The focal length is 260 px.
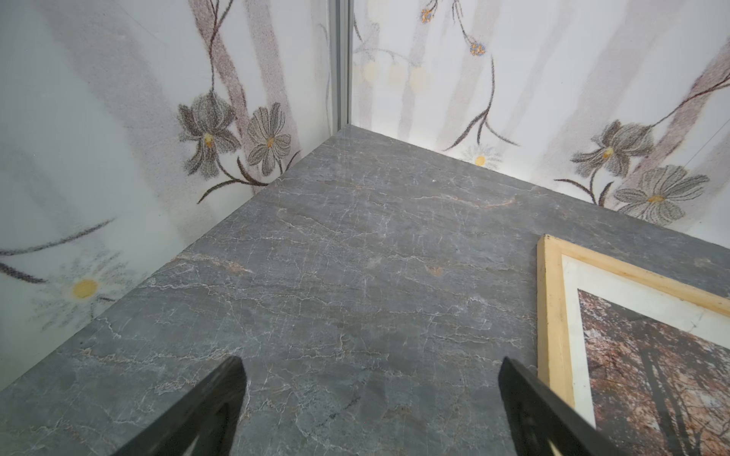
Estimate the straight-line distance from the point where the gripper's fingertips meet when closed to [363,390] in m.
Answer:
0.155

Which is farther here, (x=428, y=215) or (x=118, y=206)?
(x=428, y=215)

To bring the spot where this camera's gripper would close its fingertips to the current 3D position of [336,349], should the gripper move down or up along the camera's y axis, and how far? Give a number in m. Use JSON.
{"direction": "down", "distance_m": 0.060}

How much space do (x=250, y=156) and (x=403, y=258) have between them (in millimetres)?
285

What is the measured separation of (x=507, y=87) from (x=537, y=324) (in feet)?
1.184

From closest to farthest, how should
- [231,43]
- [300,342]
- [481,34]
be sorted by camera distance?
1. [300,342]
2. [231,43]
3. [481,34]

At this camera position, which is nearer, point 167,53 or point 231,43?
point 167,53

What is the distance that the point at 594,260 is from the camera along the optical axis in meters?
0.325

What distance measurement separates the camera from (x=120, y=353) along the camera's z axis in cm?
22.7

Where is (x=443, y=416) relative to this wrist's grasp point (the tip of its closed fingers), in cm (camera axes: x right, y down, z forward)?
(6.0, 10.1, 12.1)

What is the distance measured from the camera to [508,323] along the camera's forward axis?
278 millimetres

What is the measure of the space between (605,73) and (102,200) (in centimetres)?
65.3

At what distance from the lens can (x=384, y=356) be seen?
244 mm

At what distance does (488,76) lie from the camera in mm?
437

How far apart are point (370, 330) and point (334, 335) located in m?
0.036

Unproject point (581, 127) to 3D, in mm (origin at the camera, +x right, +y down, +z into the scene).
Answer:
(344, -151, 422)

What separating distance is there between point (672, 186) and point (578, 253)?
25.2 cm

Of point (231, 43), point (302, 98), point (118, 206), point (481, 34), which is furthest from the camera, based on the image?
point (302, 98)

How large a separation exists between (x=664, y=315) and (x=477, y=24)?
443 millimetres

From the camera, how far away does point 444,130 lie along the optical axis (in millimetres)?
518

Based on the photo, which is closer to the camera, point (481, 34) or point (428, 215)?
point (428, 215)

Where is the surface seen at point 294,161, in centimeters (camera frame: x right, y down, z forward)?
(-15.8, -11.9, 50.9)

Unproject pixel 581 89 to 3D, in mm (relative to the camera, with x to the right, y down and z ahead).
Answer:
(324, -198, 396)

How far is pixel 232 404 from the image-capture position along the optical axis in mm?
92

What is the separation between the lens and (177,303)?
10.28 inches

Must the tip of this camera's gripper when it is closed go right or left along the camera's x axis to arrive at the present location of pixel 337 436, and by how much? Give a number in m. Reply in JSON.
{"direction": "left", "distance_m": 0.028}

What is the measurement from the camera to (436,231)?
0.363 m
